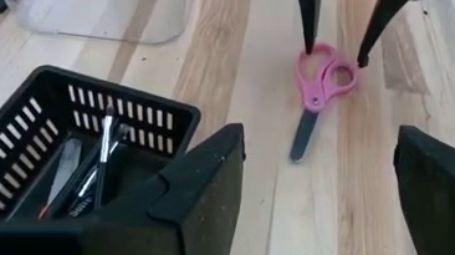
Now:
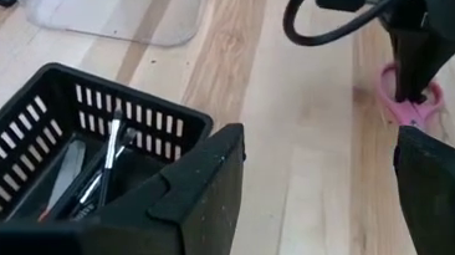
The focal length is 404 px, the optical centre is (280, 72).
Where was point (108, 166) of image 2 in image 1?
[103, 160]
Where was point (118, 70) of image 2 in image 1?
[110, 69]
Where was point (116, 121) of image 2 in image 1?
[108, 117]
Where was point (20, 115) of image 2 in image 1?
[16, 116]
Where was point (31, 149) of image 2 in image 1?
[29, 149]
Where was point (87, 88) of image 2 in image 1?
[79, 88]
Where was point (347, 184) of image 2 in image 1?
[334, 167]
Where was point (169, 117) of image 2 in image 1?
[159, 111]
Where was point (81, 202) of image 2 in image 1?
[79, 195]
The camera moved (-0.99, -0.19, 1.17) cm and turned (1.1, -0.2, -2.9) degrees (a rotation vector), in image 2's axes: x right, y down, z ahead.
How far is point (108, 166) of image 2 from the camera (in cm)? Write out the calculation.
Match in image 1: (103, 160)
Lens distortion: small
Without the rotation = (103, 160) rotated by (-1.1, 0.2, 2.9) degrees = (100, 159)
Shift in x = 100 - 108 = -8 px, too small to triangulate
Depth ~ 23.5 cm
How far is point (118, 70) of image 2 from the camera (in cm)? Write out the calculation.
Match in image 1: (110, 69)
Lens distortion: small
Without the rotation = (110, 69) rotated by (-1.1, 0.2, 2.9) degrees = (112, 68)
Shift in x = 112 - 118 = -6 px, too small to triangulate
Depth ~ 31.9 cm
